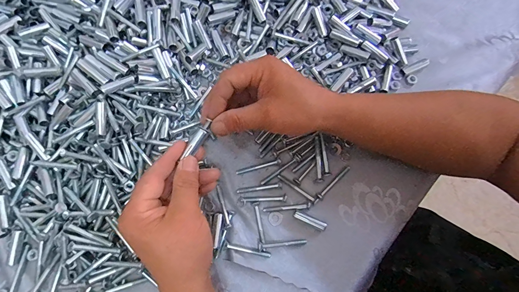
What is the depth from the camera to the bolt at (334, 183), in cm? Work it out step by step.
Opposite edges: (349, 166), (318, 198)
Actual size parallel to the image plane: about 5.5 cm
Apparent size = sqrt((349 - 318)^2 + (198 - 166)^2) = 45 px
Focal length: about 290 px
Depth = focal length * actual size / apparent size = 290 * 5.5 / 45 = 35.4 cm
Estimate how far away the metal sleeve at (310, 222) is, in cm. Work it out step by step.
Opposite edges: (294, 213), (326, 228)
Actual size parallel to the image plane: about 4.2 cm
Apparent size = sqrt((326 - 294)^2 + (228 - 213)^2) = 35 px
Depth = focal length * actual size / apparent size = 290 * 4.2 / 35 = 34.8 cm
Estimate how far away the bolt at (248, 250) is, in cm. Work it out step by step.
Opposite edges: (225, 244), (270, 255)
Actual size parallel to the image plane: about 5.4 cm
Apparent size = sqrt((270 - 225)^2 + (255 - 244)^2) = 46 px
Depth = focal length * actual size / apparent size = 290 * 5.4 / 46 = 34.0 cm
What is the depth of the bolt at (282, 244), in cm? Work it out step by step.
Opposite edges: (258, 247), (306, 240)
Actual size parallel to the image plane: about 5.6 cm
Apparent size = sqrt((306 - 258)^2 + (247 - 240)^2) = 49 px
Depth = focal length * actual size / apparent size = 290 * 5.6 / 49 = 33.1 cm
